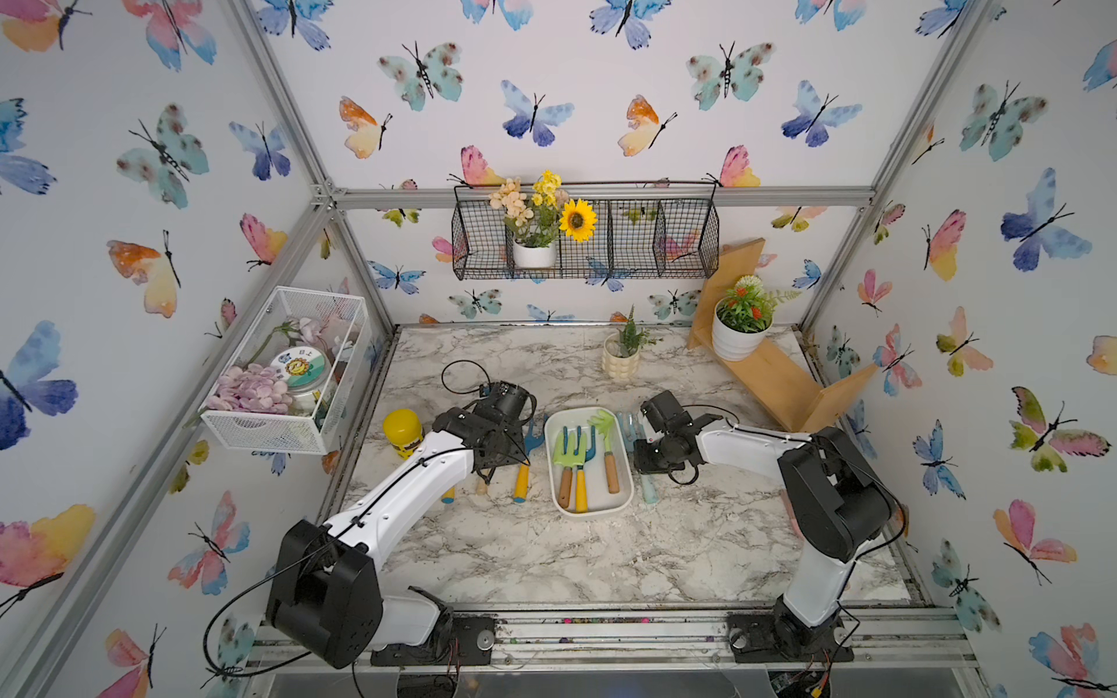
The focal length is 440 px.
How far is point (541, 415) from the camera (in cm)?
104.8
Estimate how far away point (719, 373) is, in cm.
112.9
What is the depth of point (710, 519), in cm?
89.3
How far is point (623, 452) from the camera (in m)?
0.917
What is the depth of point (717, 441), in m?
0.653
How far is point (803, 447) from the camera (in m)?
0.535
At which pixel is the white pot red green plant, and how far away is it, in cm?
(740, 324), 96.7 cm
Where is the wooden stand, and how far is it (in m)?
(778, 379), 1.033 m
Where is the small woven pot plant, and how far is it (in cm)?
(621, 351), 104.4 cm
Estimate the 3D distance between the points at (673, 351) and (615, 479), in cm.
42.4
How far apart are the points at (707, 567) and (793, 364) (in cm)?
52.8
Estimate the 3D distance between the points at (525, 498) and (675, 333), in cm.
61.6
